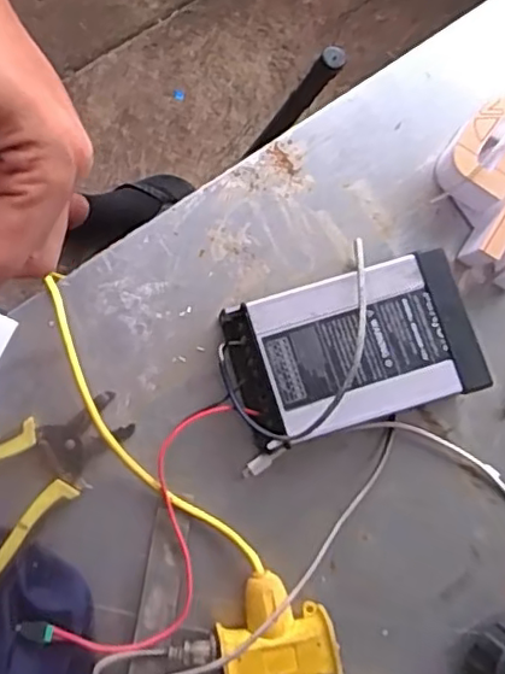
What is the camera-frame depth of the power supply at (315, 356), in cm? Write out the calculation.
Opposite edges: (223, 384), (467, 313)
True size across the view: about 19.7 cm
Size in the image = sqrt((467 - 223)^2 + (384 - 313)^2) = 254 px
Focal length: about 690 px
Distance from the camera = focal length * true size / size in the image = 690 * 19.7 / 254 = 53.5 cm
